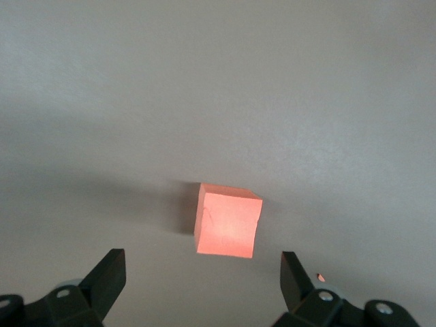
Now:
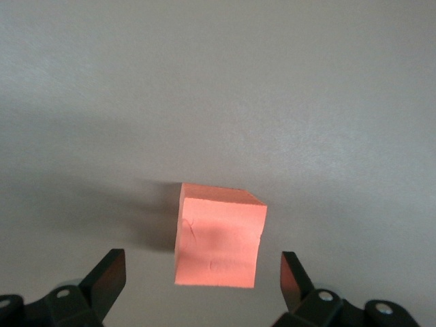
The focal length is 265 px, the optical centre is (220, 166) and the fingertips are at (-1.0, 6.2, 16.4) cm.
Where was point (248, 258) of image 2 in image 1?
[248, 237]
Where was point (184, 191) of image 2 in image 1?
[203, 189]
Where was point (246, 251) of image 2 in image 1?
[247, 231]
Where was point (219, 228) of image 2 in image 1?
[228, 214]
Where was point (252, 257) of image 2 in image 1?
[251, 236]
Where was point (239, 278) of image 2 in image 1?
[242, 251]
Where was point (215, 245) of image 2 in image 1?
[226, 227]
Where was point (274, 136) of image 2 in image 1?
[270, 149]
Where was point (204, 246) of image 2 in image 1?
[218, 227]
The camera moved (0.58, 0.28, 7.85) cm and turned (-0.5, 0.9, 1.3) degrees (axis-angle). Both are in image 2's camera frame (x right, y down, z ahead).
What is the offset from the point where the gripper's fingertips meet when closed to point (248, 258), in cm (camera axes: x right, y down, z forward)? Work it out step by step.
In image 1: (248, 237)
Lens distortion: small
With the camera's turn undone = (248, 237) rotated by (0.5, -0.9, -1.3) degrees = (245, 234)
Disparity in y = 234 - 258 = -24 px
Pixels from centre = 234 - 166 = 68 px
Depth = (focal length × move down - pixels from centre × move ahead) / disparity = (265 × 0.28 - 68 × 7.85) / (-24) = (74.2 - 533.8) / (-24) = -459.6 / (-24) = 19.2 cm
Right of the camera = (x - centre x) × depth / focal length = (248 - 220) × 19.2 / 265 = 2.0 cm
Down from the camera = (y - centre y) × depth / focal length = (258 - 166) × 19.2 / 265 = 6.7 cm
From the fingertips = (right, down, depth) - fingertips = (2.0, 6.7, 19.2) - (-1.0, 6.2, 16.4) = (3.0, 0.5, 2.8) cm
Is that point where the fingertips would close? no
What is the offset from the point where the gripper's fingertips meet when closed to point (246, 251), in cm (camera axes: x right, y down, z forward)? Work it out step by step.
In image 1: (247, 231)
Lens distortion: small
With the camera's turn undone = (247, 231) rotated by (0.5, -0.9, -1.3) degrees = (244, 228)
Disparity in y = 228 - 251 = -23 px
Pixels from centre = 228 - 166 = 62 px
Depth = (focal length × move down - pixels from centre × move ahead) / disparity = (265 × 0.28 - 62 × 7.85) / (-23) = (74.2 - 486.7) / (-23) = -412.5 / (-23) = 17.9 cm
Right of the camera = (x - centre x) × depth / focal length = (246 - 220) × 17.9 / 265 = 1.8 cm
Down from the camera = (y - centre y) × depth / focal length = (251 - 166) × 17.9 / 265 = 5.7 cm
From the fingertips = (right, down, depth) - fingertips = (1.8, 5.7, 17.9) - (-1.0, 6.2, 16.4) = (2.8, -0.5, 1.5) cm
Is that point where the fingertips would close? no
